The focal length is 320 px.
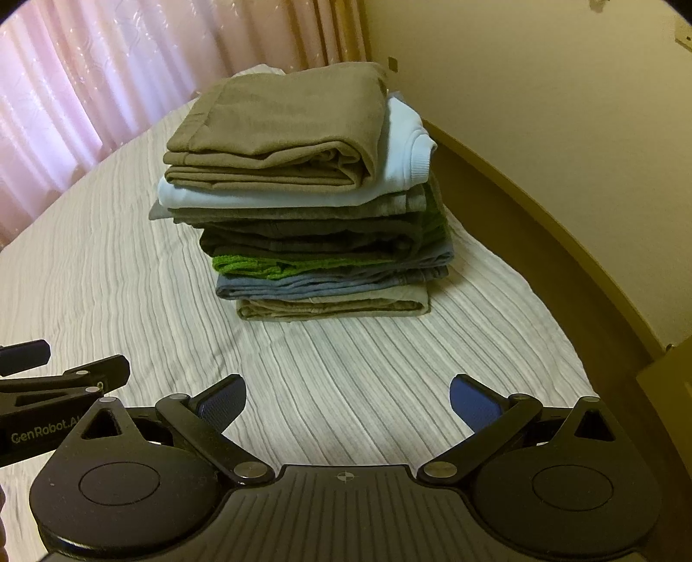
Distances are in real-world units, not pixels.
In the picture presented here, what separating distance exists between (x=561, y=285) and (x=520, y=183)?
0.41m

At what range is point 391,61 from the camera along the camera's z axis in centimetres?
124.7

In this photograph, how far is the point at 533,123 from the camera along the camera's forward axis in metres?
0.82

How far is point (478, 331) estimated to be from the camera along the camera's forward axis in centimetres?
25.5

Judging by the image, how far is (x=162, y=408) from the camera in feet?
0.27

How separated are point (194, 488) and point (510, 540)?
2.24 inches

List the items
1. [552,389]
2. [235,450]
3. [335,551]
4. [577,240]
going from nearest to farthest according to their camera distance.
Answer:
[335,551]
[235,450]
[552,389]
[577,240]

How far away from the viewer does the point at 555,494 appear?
0.04m

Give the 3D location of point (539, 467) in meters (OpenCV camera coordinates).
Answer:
(0.042, 0.034, 0.053)

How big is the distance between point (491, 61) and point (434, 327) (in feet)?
3.67

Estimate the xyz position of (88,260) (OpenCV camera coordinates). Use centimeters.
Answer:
(-48.3, -9.0, 49.0)

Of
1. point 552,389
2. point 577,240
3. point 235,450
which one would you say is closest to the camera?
point 235,450

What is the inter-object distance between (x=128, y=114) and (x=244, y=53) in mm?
586

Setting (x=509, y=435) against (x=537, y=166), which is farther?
(x=537, y=166)

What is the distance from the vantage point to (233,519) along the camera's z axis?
4.4 centimetres

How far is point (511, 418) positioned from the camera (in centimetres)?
7.7

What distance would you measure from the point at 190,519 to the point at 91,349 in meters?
0.48

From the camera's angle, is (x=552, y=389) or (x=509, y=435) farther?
(x=552, y=389)

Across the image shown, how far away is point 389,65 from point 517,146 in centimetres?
80.9

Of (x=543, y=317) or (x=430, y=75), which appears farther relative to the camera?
(x=430, y=75)

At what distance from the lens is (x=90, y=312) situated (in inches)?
16.52

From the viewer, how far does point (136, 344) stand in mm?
363

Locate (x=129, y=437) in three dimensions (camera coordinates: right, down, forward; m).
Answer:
(-0.050, 0.031, 0.062)
